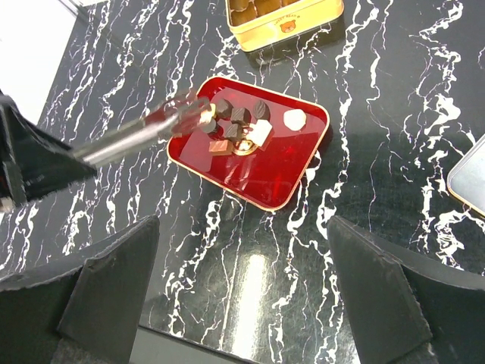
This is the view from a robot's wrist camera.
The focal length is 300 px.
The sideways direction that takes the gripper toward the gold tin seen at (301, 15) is right.
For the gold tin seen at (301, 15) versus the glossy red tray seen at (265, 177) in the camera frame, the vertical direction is up.
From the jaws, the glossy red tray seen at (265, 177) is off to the right as seen in the photo.
